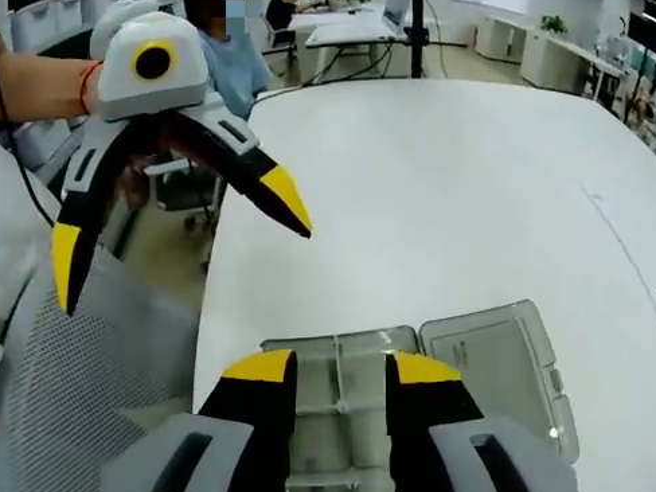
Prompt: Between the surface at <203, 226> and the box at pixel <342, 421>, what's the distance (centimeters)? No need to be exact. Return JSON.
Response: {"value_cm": 135}

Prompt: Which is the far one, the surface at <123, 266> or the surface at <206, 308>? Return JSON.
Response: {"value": "surface at <206, 308>"}

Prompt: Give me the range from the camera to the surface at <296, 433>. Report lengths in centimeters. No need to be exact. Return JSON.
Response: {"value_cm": 19}

